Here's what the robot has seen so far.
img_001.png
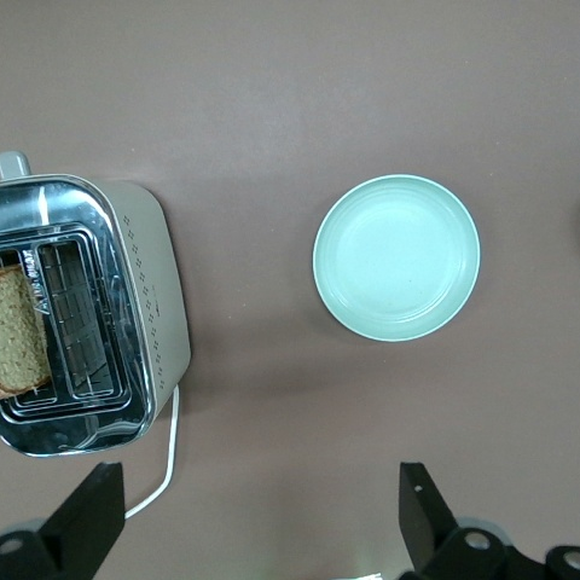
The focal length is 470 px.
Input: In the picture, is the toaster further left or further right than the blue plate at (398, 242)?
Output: Left.
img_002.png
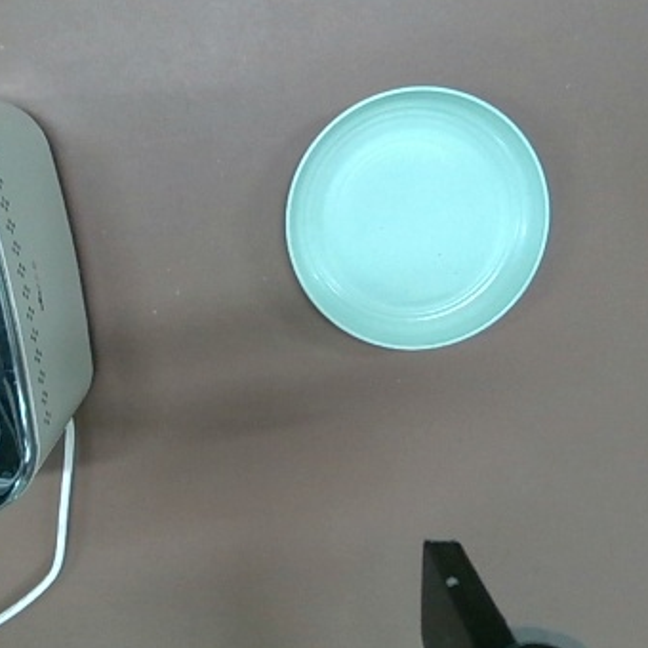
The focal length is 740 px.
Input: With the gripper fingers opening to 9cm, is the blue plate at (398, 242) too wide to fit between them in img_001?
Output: Yes.
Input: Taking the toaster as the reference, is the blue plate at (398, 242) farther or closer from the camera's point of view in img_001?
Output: Farther.
